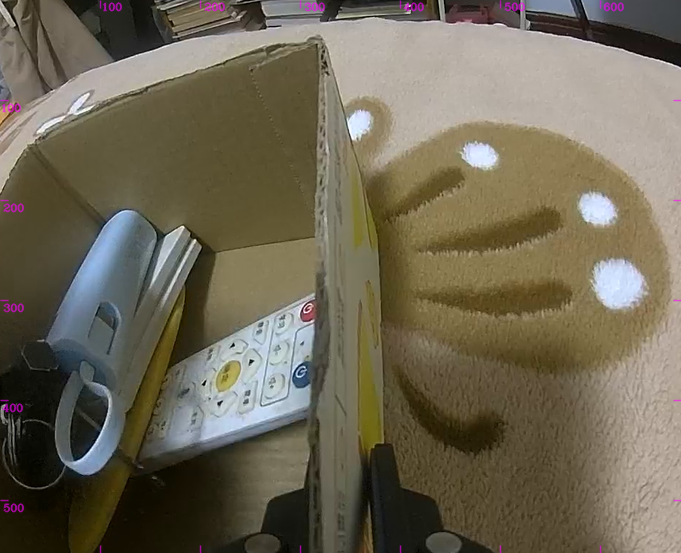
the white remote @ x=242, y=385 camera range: 133 millimeters
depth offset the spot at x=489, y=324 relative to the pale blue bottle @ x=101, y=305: 26 millimeters
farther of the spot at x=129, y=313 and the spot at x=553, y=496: the spot at x=129, y=313
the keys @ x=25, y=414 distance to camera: 126 millimeters
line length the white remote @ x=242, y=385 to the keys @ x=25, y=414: 85 millimeters
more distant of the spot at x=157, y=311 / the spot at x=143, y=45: the spot at x=143, y=45
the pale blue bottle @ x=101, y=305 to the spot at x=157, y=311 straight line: 30 millimeters
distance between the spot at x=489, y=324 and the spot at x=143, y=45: 1394 millimeters
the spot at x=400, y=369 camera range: 181 millimeters
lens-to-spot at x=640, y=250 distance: 187 millimeters
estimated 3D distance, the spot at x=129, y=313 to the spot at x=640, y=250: 238 millimeters
